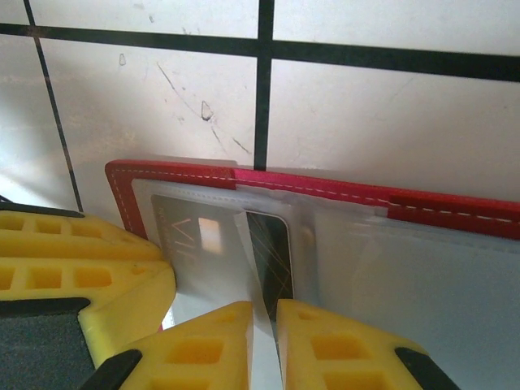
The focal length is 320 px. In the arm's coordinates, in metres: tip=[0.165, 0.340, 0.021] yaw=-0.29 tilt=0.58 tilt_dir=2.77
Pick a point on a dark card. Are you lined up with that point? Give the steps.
Dark card: pixel (275, 244)
Spot straight below the gripper: (280, 300)
Offset right in the picture ≈ -0.001 m
Offset up in the picture ≈ 0.021 m
Picture right, in the arm's axes = (cos(yaw), sin(yaw)) = (cos(-0.29), sin(-0.29)) = (0.958, -0.286)
Picture up, in the arm's axes = (-sin(yaw), cos(yaw)) = (0.286, 0.958)
Move = offset right × picture right + offset up × picture up = -0.001 × (0.958, -0.286) + 0.021 × (0.286, 0.958) = (0.005, 0.020) m
Target = tip + move = (0.165, 0.340) + (0.005, 0.020) = (0.170, 0.360) m
Length of the move = √(0.005² + 0.020²) = 0.021 m
Lined up (within 0.02 m)? 0.021 ≥ 0.02, so no
